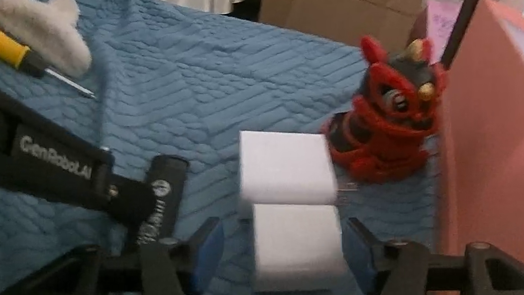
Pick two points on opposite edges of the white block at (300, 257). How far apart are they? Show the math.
Real size ~ 3.6 cm
Opposite edges: (300, 205), (301, 290)
Apparent size = sqrt((301 - 300)**2 + (290 - 205)**2) = 85 px
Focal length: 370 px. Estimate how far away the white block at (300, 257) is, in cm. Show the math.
Depth = focal length * real size / apparent size = 370 * 3.6 / 85 = 15.7 cm
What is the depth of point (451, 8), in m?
1.107
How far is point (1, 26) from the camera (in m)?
0.236
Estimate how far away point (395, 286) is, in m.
0.073
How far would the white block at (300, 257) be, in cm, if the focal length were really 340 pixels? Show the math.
Depth = focal length * real size / apparent size = 340 * 3.6 / 85 = 14.4 cm
